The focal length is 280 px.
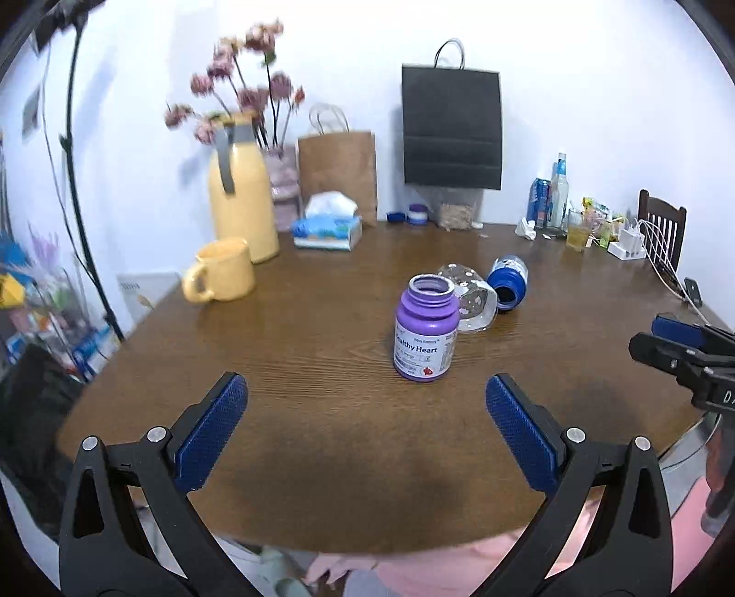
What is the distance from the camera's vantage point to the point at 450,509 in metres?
0.157

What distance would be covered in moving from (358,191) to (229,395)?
699 millimetres

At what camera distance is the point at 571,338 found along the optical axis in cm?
31.7

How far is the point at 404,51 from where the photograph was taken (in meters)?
0.570

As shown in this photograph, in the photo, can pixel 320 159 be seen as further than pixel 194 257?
No

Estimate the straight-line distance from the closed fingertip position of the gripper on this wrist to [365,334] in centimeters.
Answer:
22.3

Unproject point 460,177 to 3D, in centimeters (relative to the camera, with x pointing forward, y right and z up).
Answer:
(63.3, 23.6, 28.3)

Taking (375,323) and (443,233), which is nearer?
(375,323)

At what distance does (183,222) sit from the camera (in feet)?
2.686

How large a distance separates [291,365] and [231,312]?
0.162 metres

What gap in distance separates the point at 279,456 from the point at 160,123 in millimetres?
1031

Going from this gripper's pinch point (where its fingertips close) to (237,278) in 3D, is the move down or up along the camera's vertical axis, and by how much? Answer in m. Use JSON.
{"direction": "up", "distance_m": 0.055}

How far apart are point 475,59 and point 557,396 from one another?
856 mm

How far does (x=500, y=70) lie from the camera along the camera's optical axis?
573mm

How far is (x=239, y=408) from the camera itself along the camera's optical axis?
0.098 metres

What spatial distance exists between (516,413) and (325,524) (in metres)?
0.165

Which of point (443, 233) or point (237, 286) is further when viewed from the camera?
point (443, 233)

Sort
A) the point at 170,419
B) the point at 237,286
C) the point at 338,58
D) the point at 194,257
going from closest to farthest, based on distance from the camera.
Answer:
the point at 170,419, the point at 237,286, the point at 338,58, the point at 194,257

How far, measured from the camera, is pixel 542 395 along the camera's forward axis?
24.3 centimetres

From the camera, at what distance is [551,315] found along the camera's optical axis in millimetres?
370

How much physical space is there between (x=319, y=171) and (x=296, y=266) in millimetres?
319

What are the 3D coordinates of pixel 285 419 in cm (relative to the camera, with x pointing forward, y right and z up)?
(23.9, -7.5, -12.0)

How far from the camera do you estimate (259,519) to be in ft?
0.490

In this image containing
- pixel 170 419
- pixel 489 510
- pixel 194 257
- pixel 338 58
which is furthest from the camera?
pixel 194 257

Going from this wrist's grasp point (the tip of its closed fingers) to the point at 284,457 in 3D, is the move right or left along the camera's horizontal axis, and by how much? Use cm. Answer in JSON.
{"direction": "left", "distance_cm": 6.8}

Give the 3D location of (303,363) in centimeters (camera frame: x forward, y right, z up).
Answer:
(30.8, -6.9, -8.1)

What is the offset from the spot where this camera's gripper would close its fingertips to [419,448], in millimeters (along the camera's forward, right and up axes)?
(79, 46, -98)
